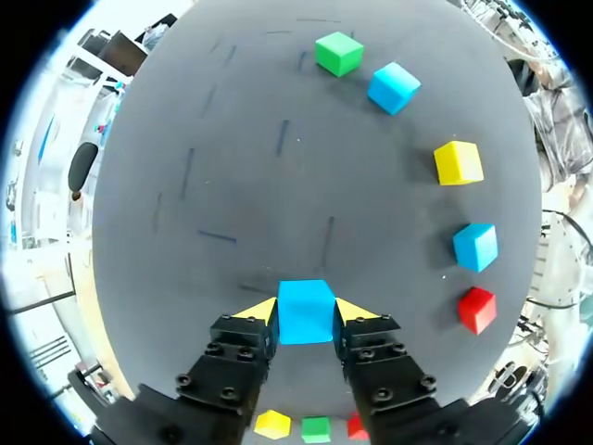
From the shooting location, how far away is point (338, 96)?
0.139m

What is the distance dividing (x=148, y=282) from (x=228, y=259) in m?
0.115

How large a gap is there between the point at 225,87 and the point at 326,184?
0.142 meters

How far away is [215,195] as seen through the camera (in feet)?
0.485

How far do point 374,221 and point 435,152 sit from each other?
83mm

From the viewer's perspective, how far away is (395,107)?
4.79 inches

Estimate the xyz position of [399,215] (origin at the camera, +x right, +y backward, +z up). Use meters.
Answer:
(0.073, -0.139, 0.009)

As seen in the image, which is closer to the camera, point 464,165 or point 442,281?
point 464,165

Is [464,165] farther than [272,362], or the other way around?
[272,362]

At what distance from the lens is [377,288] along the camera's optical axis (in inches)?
5.57

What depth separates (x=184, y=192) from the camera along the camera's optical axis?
15.0 centimetres

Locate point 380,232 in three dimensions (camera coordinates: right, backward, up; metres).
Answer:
(0.057, -0.140, -0.004)

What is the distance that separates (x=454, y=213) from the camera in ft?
0.442

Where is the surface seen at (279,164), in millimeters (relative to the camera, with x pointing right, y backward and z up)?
(-20, -144, 48)

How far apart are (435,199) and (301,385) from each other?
21.5 cm

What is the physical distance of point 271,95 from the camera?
142 mm

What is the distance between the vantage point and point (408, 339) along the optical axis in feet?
0.462

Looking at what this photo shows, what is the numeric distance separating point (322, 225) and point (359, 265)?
1.64 inches

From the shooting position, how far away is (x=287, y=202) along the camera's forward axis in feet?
0.473

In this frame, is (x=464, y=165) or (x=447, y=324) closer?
(x=464, y=165)

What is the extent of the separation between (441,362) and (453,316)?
2.48 inches
